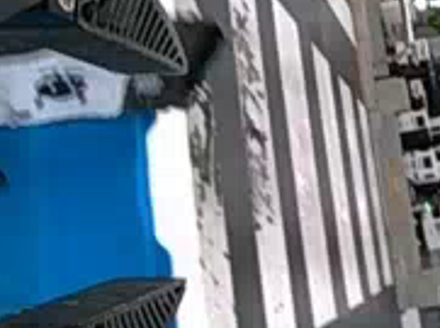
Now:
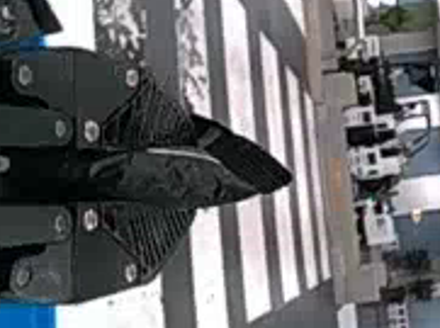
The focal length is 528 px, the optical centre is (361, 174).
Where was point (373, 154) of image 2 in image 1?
[428, 157]
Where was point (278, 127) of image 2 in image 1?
[334, 137]
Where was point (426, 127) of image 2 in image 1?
out of view
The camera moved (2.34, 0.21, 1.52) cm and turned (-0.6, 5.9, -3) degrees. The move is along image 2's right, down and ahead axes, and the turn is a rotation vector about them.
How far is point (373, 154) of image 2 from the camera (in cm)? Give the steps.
Match in image 1: (428, 157)
Lens distortion: small
Without the rotation = (428, 157) rotated by (0.6, -5.9, 3) degrees = (374, 154)
Parallax in x = 374 - 373 = 1 px, too small to triangulate
Depth ≈ 896.5 cm
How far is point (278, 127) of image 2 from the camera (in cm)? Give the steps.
Match in image 1: (334, 137)
Lens distortion: small
Without the rotation = (334, 137) rotated by (0.6, -5.9, 3) degrees = (281, 128)
Parallax in x = 281 - 278 = 3 px, too small to triangulate
Depth ≈ 455.2 cm
